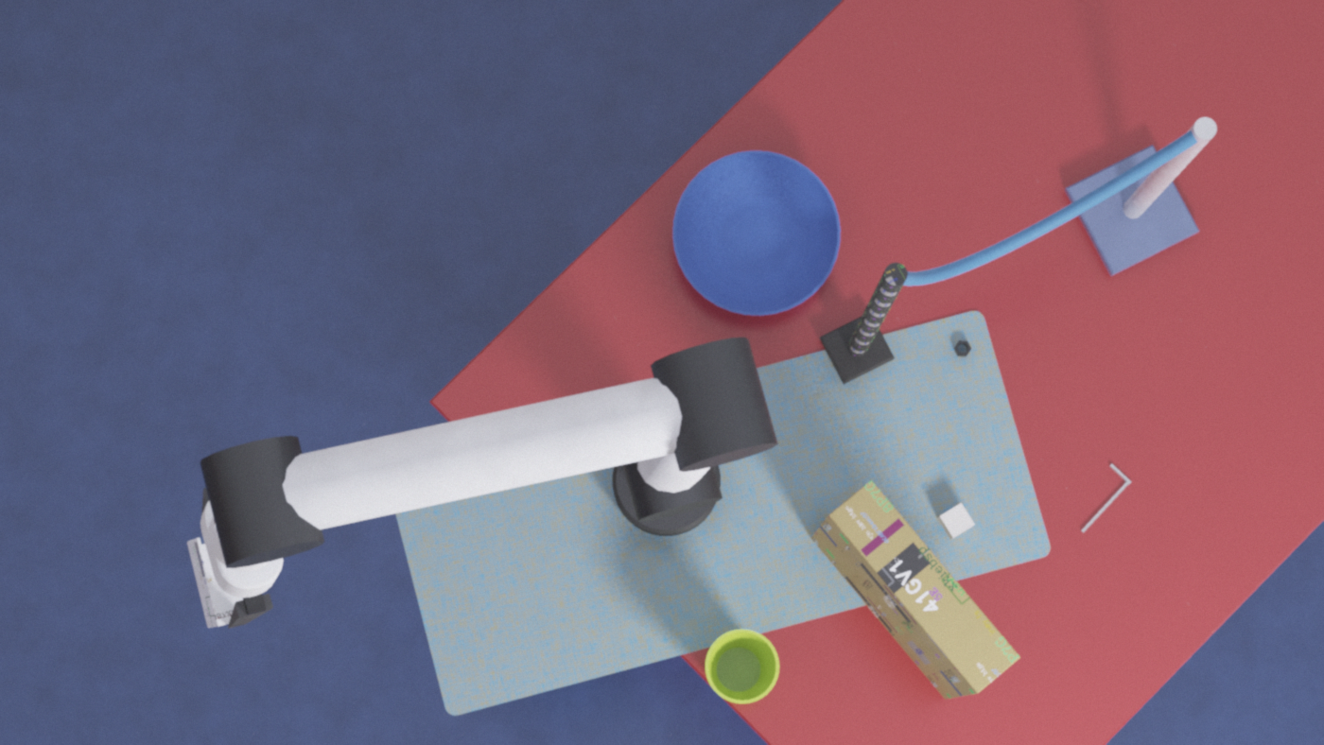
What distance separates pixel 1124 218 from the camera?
2846mm

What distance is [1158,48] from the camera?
2.89 meters

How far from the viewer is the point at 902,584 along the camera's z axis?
252.9cm

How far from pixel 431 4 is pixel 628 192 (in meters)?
0.39

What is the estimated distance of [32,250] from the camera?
12.059 ft

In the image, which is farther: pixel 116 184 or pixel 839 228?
pixel 116 184

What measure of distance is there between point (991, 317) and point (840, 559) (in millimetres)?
332

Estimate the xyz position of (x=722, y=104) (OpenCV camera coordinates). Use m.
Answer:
(0.085, -0.375, 3.712)

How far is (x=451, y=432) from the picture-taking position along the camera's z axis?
2253 mm

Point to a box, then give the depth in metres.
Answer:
(913,595), 2.527 metres

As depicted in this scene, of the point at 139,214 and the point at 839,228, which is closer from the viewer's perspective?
the point at 839,228

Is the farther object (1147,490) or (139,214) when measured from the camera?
(139,214)

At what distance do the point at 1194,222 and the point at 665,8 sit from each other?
1106mm

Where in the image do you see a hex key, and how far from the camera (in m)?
[1110, 499], 2.816 m

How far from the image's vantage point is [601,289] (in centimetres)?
284.9

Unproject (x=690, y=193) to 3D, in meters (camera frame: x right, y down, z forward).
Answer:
(0.031, -0.190, 2.824)

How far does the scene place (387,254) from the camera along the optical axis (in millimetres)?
3678

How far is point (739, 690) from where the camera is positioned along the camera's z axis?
278.5 cm

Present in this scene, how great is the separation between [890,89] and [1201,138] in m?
0.48
